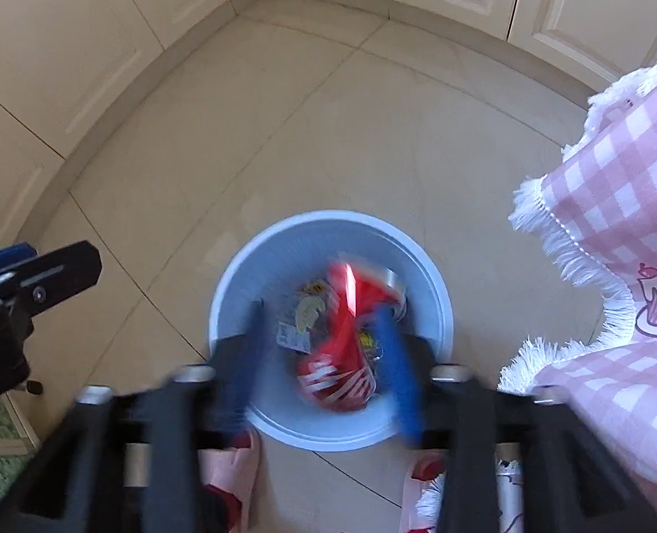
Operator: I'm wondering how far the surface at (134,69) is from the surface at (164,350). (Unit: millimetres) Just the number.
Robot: 750
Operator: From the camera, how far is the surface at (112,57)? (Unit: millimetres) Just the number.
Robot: 643
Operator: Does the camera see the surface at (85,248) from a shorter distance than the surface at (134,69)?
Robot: Yes.
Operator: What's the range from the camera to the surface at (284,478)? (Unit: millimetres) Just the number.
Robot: 524
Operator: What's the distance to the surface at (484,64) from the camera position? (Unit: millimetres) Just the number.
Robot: 675
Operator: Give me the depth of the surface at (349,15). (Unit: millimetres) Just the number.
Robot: 790
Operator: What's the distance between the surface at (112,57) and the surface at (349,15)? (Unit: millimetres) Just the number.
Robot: 681
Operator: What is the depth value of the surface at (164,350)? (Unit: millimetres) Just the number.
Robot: 618
